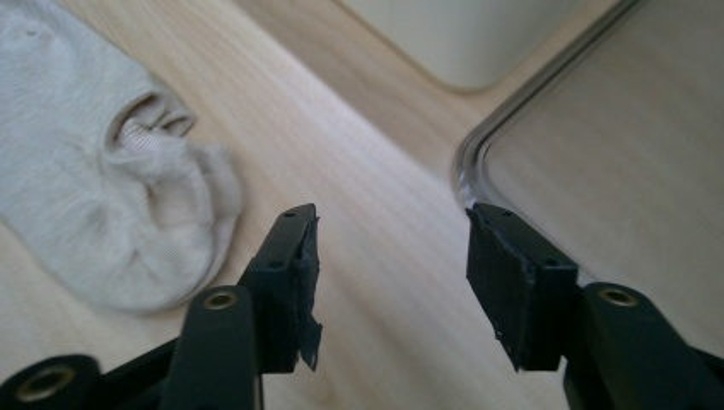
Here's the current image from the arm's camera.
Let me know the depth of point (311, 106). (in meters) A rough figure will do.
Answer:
The depth is 0.18 meters.
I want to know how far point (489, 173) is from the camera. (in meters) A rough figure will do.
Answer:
It's roughly 0.18 meters from the lens.
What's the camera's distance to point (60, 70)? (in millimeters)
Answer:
Close to 183 millimeters.
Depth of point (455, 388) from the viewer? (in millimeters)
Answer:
About 141 millimeters from the camera.
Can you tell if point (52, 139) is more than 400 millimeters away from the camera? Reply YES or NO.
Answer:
NO.
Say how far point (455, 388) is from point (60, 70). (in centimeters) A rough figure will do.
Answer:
It's about 23 centimeters.
